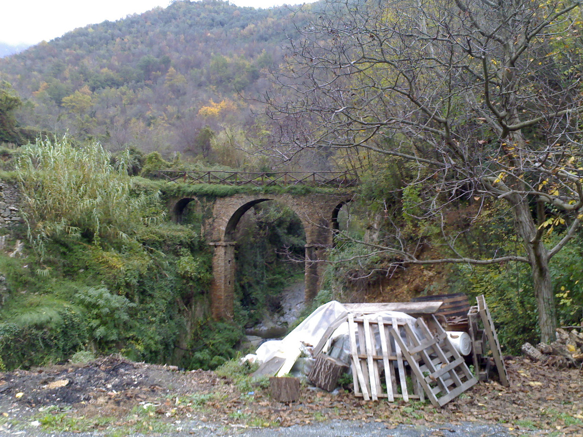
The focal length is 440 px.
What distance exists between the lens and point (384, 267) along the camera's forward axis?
423 inches

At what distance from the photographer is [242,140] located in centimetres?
2802

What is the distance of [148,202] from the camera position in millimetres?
18969

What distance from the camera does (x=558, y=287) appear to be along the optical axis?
6.74 metres

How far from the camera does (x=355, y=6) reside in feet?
22.2

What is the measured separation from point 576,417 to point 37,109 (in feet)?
142

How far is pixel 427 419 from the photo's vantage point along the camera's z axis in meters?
4.55

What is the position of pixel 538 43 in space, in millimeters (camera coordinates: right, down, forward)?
(4346, -3075, 7805)

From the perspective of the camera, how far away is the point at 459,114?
8.86m

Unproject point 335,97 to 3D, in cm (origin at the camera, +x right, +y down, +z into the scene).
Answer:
(67, -186, 683)

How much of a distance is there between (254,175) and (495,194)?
17.1m

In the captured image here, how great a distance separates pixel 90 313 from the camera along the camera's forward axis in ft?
31.9

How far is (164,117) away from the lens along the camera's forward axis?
44.0 metres

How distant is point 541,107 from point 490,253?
2.99 metres

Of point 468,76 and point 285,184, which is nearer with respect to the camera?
point 468,76

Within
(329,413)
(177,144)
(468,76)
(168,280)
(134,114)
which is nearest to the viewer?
(329,413)

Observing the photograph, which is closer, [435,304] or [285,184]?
[435,304]

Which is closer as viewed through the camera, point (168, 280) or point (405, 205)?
point (405, 205)

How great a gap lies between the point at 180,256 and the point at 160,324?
4.21m

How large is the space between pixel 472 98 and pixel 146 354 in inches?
400

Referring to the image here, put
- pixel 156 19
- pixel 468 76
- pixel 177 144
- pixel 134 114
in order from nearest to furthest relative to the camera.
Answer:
pixel 468 76 < pixel 177 144 < pixel 134 114 < pixel 156 19

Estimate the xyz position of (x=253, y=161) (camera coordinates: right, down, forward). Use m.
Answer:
(-2.19, -3.30, 25.66)

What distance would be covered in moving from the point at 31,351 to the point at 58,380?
3.37 metres
